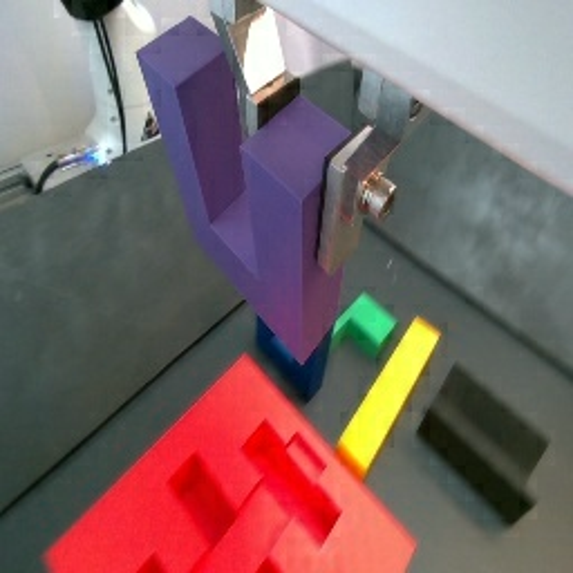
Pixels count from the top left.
### what depth is the spot at (265, 511) at
Roughly is fine. Don't use digits.
thirty-three centimetres

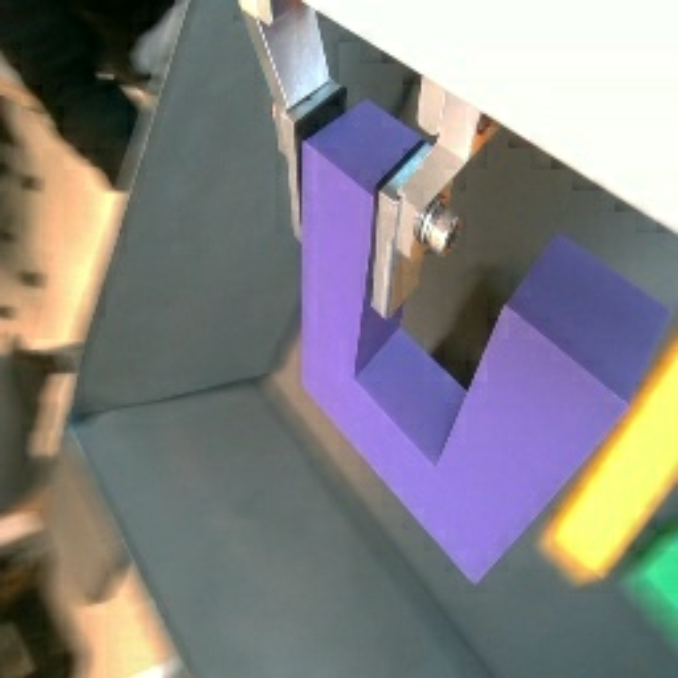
### what depth is the spot at (268, 478) at
Roughly is fine. Don't use digits.
forty-seven centimetres

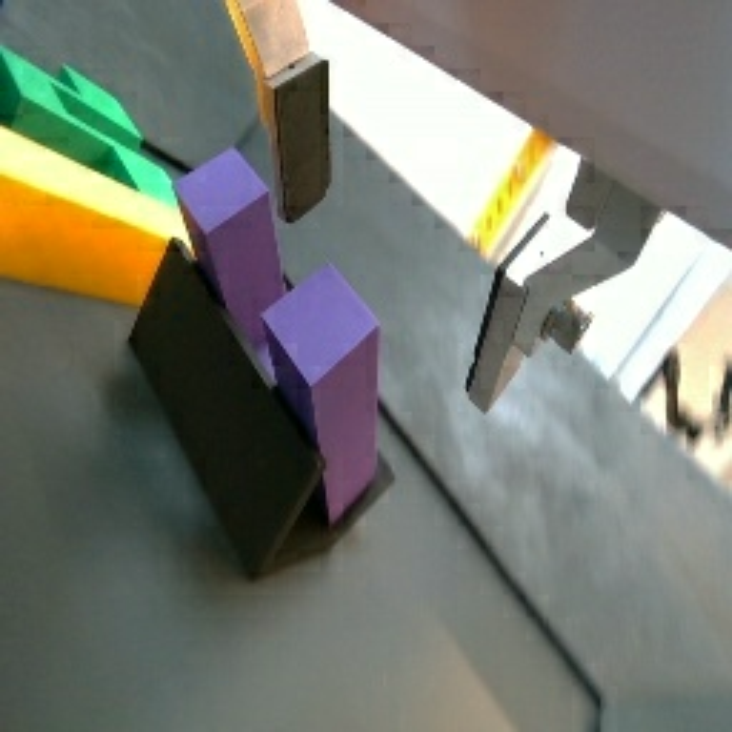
### what depth is the spot at (470, 476) at
Roughly is fine. Don't use digits.
thirty-nine centimetres

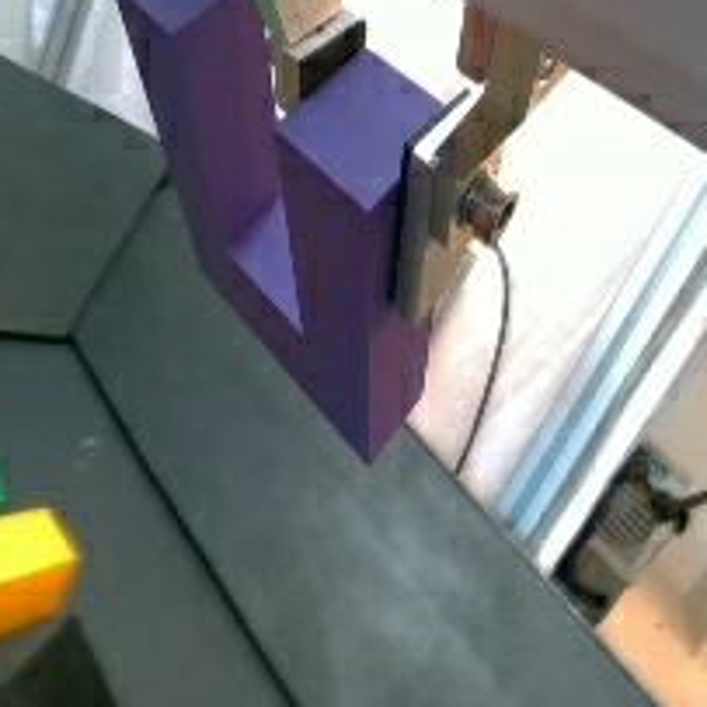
### what depth is the spot at (231, 134) at
Roughly is fine. Don't use digits.
seventeen centimetres

